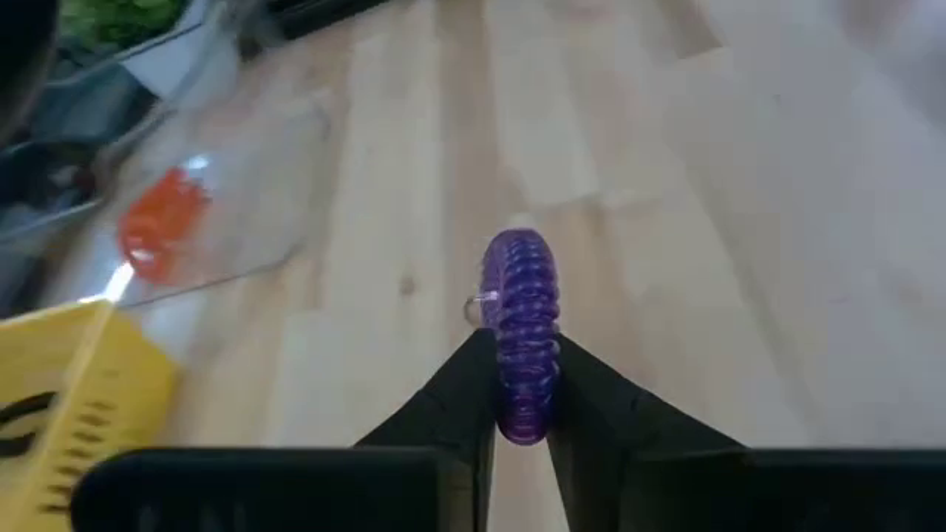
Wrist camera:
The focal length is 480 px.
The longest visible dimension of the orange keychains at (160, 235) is 83 millimetres.
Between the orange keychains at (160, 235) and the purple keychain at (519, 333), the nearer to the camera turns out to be the purple keychain.
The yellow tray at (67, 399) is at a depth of 197 millimetres.
